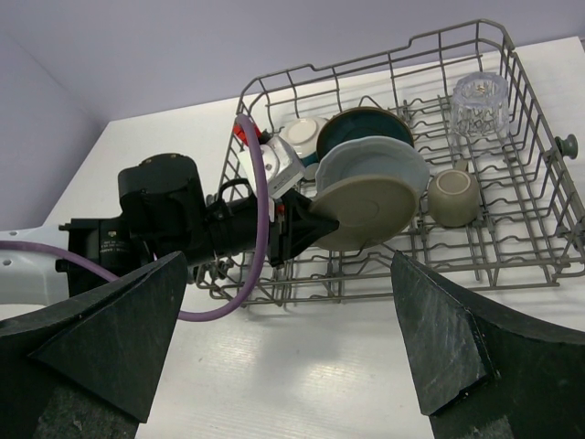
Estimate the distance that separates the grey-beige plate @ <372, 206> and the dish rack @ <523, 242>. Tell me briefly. Roughly 19.2 cm in a straight line.
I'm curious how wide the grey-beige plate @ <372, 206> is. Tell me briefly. Close to 10.9 cm.
